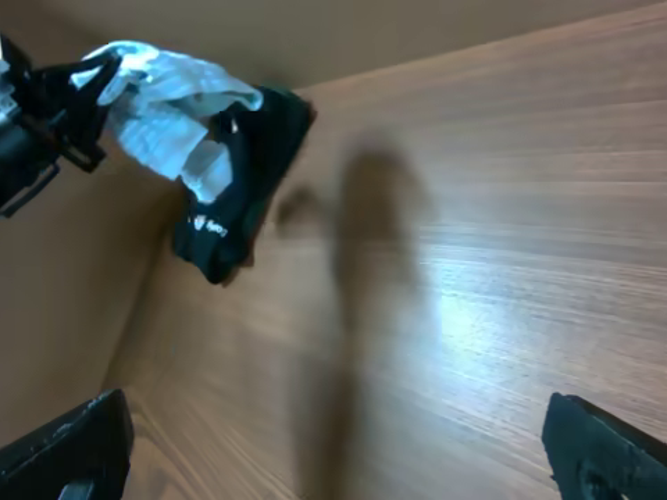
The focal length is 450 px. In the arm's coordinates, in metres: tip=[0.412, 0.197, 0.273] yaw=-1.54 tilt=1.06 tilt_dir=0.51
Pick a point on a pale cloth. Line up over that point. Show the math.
Pale cloth: pixel (166, 111)
Where the gripper would land: (623, 450)
Gap right in the picture: about -0.290 m
Gap up in the picture: about 0.303 m
Picture right, in the arm's axes = (cos(yaw), sin(yaw)) = (cos(-1.54), sin(-1.54)) = (0.031, -1.000)
Picture up, in the arm's axes = (-sin(yaw), cos(yaw)) = (1.000, 0.031)
Move = gap right * picture right + gap up * picture up = -0.290 * (0.031, -1.000) + 0.303 * (1.000, 0.031) = (0.294, 0.299) m
New position = tip + move = (0.412, 0.197) + (0.294, 0.299) = (0.706, 0.496) m
Distance to move = sqrt(0.294^2 + 0.299^2) = 0.419 m
Lined up to begin with (within 0.02 m)? 0.419 >= 0.02, so no
